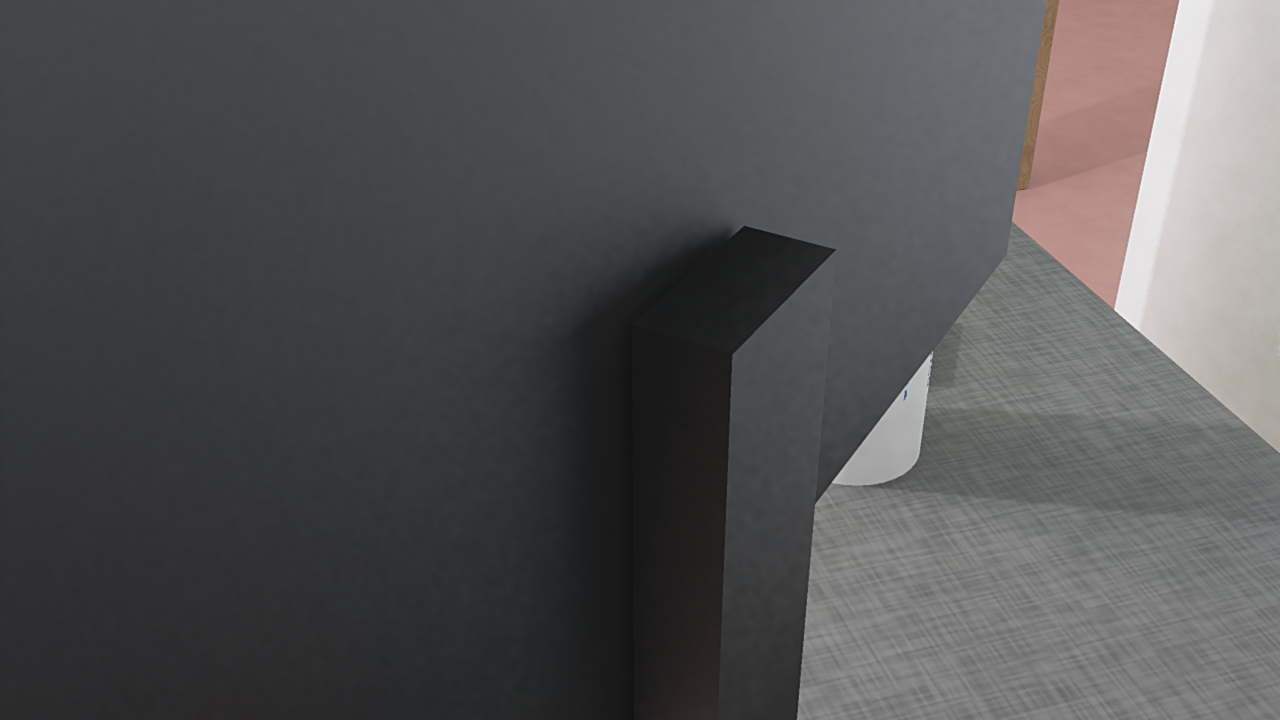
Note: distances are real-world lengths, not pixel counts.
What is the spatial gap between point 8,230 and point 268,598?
0.272ft

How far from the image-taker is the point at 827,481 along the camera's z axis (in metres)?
0.477

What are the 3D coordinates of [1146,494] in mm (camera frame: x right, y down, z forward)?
(257, 68, 707)

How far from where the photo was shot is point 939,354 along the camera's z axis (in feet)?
2.687

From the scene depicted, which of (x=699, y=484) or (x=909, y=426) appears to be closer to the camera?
(x=699, y=484)

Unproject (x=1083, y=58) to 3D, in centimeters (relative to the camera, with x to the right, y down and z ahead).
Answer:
(95.7, -65.1, 300.9)

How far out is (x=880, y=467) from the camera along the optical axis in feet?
2.329

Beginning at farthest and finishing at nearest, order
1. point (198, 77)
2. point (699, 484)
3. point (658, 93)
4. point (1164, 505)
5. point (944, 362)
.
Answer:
point (944, 362) → point (1164, 505) → point (699, 484) → point (658, 93) → point (198, 77)

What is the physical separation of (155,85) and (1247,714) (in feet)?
1.792

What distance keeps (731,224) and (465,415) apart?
0.360ft

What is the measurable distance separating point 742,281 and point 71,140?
7.20 inches

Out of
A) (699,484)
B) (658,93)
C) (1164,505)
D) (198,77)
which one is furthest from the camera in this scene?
(1164,505)

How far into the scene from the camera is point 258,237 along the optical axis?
0.654 ft

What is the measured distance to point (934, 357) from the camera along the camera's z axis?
81.6 cm

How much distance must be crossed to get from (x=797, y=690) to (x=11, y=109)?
311 millimetres

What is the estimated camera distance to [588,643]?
0.339 meters

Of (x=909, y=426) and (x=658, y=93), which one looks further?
(x=909, y=426)

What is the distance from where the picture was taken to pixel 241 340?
0.664ft

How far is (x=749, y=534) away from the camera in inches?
13.37

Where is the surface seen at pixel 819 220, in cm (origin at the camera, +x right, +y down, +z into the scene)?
(5.1, -4.0, 39.9)

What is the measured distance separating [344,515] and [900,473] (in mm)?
519

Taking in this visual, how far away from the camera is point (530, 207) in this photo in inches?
10.28

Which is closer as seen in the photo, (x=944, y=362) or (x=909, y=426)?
(x=909, y=426)
